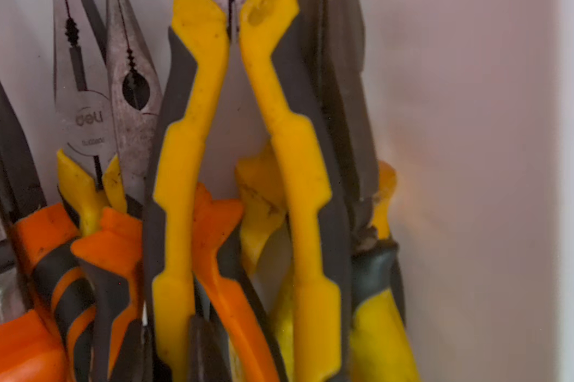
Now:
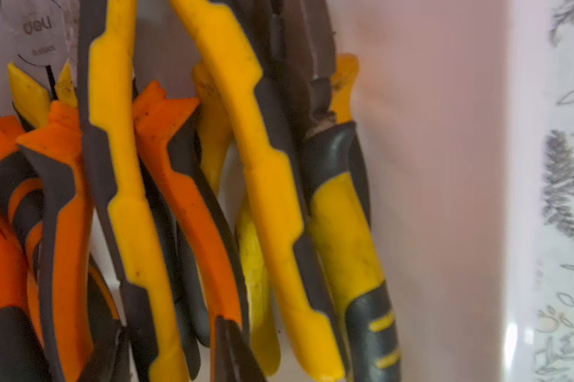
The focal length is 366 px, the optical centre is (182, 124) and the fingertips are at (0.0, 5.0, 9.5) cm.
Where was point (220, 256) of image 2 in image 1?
[265, 361]
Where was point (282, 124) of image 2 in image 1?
[345, 251]
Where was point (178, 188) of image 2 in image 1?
[225, 294]
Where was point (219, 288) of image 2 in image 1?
out of view
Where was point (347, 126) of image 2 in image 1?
[389, 246]
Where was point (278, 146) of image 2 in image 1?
[331, 273]
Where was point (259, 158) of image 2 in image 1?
[310, 279]
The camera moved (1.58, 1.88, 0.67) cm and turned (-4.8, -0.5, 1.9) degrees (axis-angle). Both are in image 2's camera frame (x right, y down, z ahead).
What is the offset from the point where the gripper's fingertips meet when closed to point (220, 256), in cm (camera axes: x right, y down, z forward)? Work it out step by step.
In image 1: (265, 361)
Lens distortion: small, but non-square pixels can throw off triangulation
Depth by eye ≈ 9.7 cm
Right of the camera ≈ 1.0 cm
Down from the camera ≈ 3.3 cm
Offset = (right, down, depth) - fingertips = (1.0, 3.3, 9.7) - (0.0, 5.0, 9.5) = (1.0, -1.7, 0.2) cm
Would closing now pinch that exact spot? maybe
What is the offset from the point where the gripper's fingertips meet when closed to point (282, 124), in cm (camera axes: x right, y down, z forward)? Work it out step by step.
In image 1: (345, 251)
Lens distortion: small, but non-square pixels can throw off triangulation
Depth by eye ≈ 8.8 cm
Right of the camera = (x - centre x) · depth / focal length = (282 - 182) · 8.8 / 366 = 2.4 cm
Down from the camera = (y - centre y) · depth / focal length = (124 - 124) · 8.8 / 366 = 0.0 cm
Offset = (right, down, depth) - fingertips = (2.4, 0.0, 8.8) - (0.0, 5.0, 9.5) = (2.4, -5.0, -0.7) cm
Would closing now pinch that exact spot? no
